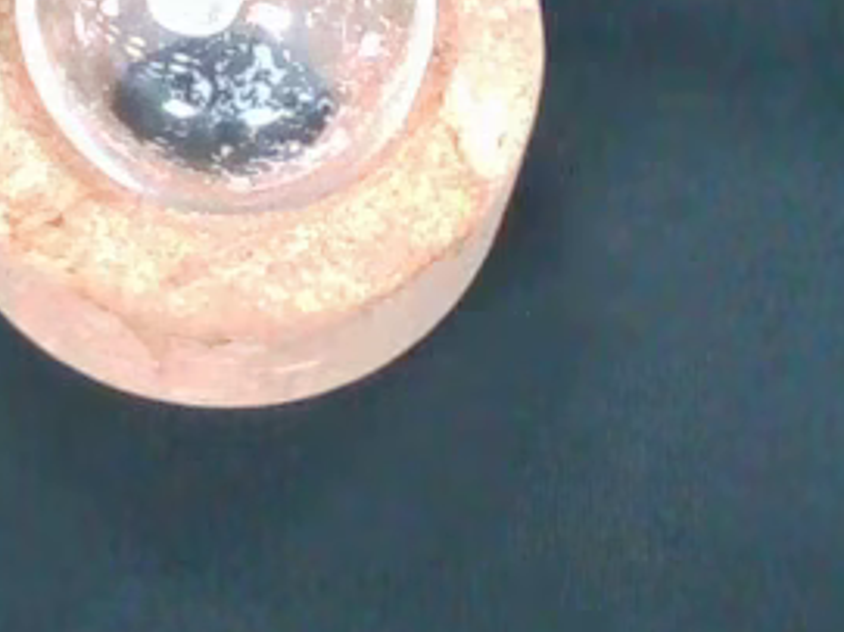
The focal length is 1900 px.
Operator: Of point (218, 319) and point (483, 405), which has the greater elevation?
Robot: point (218, 319)
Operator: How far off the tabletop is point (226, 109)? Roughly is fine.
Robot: 4 cm
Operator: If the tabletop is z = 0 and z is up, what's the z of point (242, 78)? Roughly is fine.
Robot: 4 cm
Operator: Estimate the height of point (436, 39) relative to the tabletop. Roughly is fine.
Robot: 3 cm
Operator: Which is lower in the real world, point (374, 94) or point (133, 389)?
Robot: point (133, 389)
